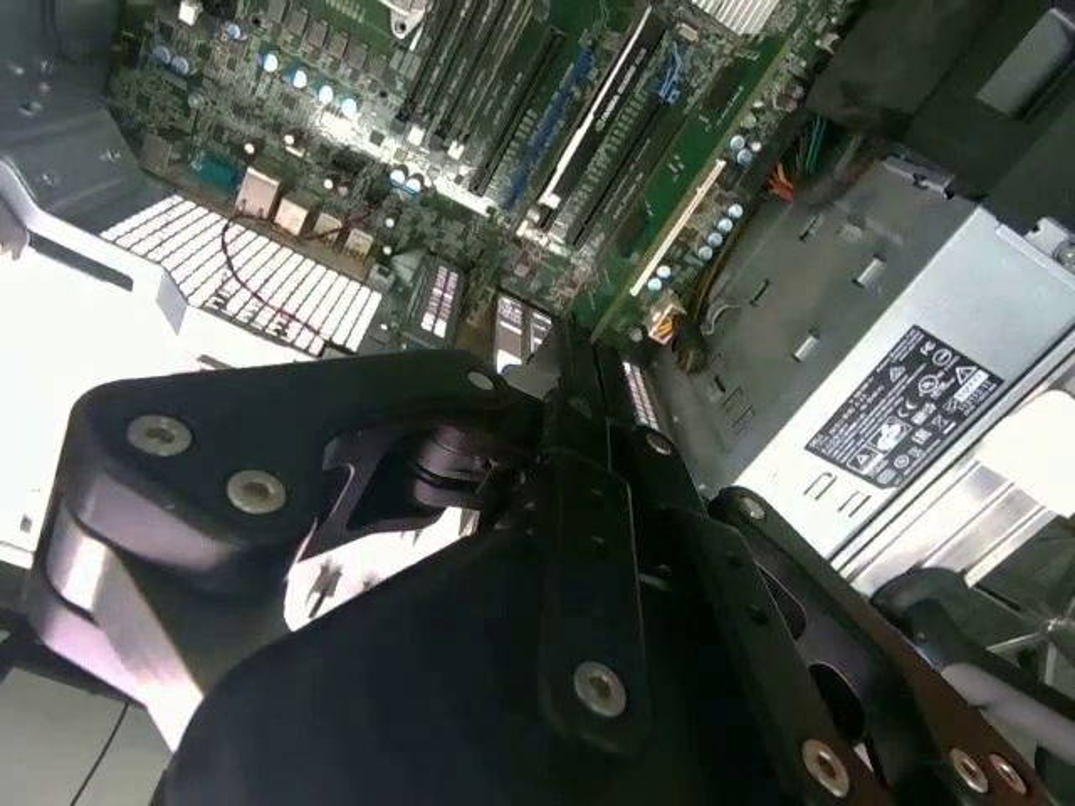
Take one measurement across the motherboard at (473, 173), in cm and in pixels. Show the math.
Physical size ≈ 31.1 cm
Opposite edges: (155, 173), (768, 173)
Size in the image = 768 - 155 = 613 px
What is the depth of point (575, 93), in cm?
33.9
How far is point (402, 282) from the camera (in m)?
0.373
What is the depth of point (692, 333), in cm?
34.6
